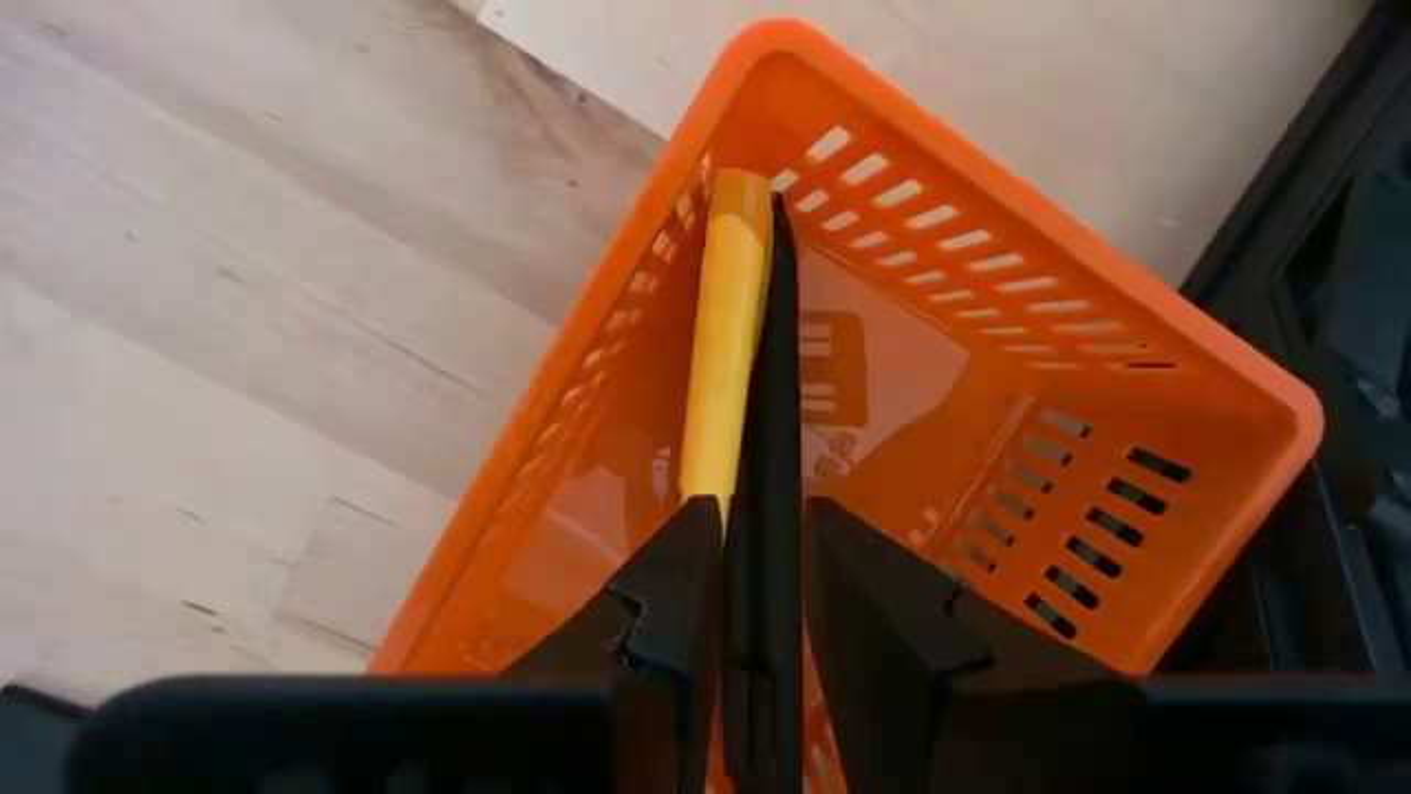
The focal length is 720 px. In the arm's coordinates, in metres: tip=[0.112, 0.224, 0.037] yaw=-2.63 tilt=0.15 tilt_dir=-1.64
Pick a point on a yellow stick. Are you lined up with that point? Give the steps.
Yellow stick: pixel (724, 331)
Going straight down, the gripper lands at: (767, 513)
Error right in the image ≈ -0.006 m
Error up in the image ≈ 0.028 m
Image right, in the arm's axes = (cos(yaw), sin(yaw)) = (cos(-2.63), sin(-2.63)) = (-0.872, -0.490)
Image up, in the arm's axes = (-sin(yaw), cos(yaw)) = (0.490, -0.872)
Move = error right × image right + error up × image up = -0.006 × (-0.872, -0.490) + 0.028 × (0.490, -0.872) = (0.019, -0.021) m
Goal = tip + move = (0.112, 0.224) + (0.019, -0.021) = (0.131, 0.203) m
Length of the move = √(0.019² + (-0.021)²) = 0.028 m
Lined up (within 0.02 m)? 0.028 ≥ 0.02, so no
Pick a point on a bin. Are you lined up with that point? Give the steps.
Bin: pixel (1037, 331)
Going straight down, the gripper lands at: (767, 513)
Error right in the image ≈ 0.054 m
Error up in the image ≈ 0.025 m
Image right, in the arm's axes = (cos(yaw), sin(yaw)) = (cos(-2.63), sin(-2.63)) = (-0.872, -0.490)
Image up, in the arm's axes = (-sin(yaw), cos(yaw)) = (0.490, -0.872)
Move = error right × image right + error up × image up = 0.054 × (-0.872, -0.490) + 0.025 × (0.490, -0.872) = (-0.035, -0.048) m
Goal = tip + move = (0.112, 0.224) + (-0.035, -0.048) = (0.077, 0.176) m
Length of the move = √((-0.035)² + (-0.048)²) = 0.059 m
Lined up (within 0.02 m)? 0.059 ≥ 0.02, so no
